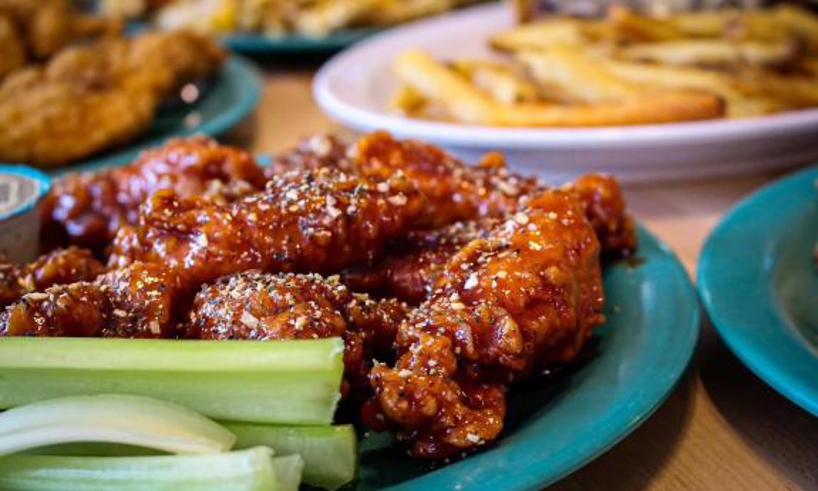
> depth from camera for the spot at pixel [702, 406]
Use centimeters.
35.4 cm
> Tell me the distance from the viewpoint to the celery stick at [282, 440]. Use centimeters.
30.5 cm
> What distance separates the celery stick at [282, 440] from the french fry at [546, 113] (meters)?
0.201 m
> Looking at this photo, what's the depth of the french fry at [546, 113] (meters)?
0.468 m
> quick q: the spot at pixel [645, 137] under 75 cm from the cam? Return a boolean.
True
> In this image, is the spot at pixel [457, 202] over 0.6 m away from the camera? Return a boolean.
False
